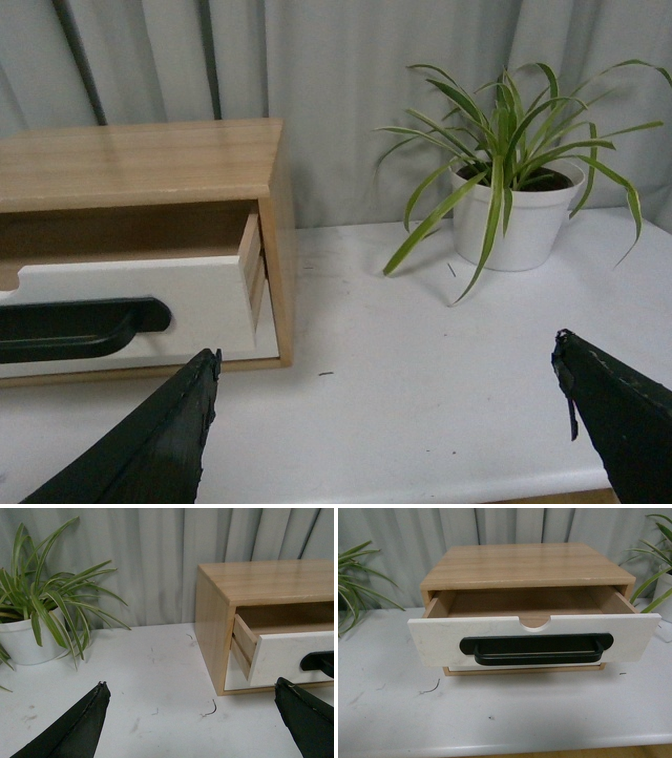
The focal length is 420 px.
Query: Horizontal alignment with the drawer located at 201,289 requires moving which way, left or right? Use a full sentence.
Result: Compared with the jaws, the drawer located at 201,289 is off to the left.
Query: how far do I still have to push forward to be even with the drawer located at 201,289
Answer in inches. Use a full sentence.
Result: In the gripper's forward direction, the gap from the tips to the drawer located at 201,289 measures 6.0 inches.
